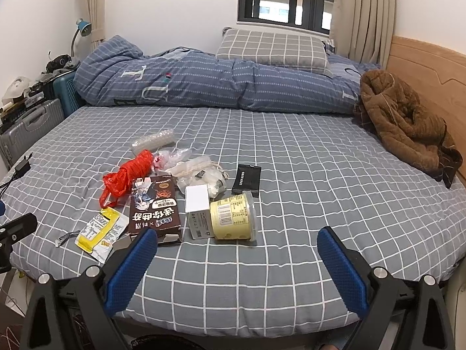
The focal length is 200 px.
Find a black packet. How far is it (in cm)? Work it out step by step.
Pixel: (246, 179)
Edges: (235, 179), (259, 182)
Size in the image = √((259 - 235)² + (182 - 179)²) = 24 px
Real size ≈ 5.9 cm
Distance from the camera = focal length · real size / size in the image = 200 · 5.9 / 24 = 49.2 cm
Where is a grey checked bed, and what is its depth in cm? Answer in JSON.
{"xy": [333, 174], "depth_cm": 51.7}
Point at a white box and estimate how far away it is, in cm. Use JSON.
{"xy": [198, 210], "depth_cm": 30.7}
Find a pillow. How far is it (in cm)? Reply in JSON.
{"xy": [273, 47], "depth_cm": 93.7}
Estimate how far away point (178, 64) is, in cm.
82.6
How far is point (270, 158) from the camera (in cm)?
57.0
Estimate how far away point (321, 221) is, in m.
0.390
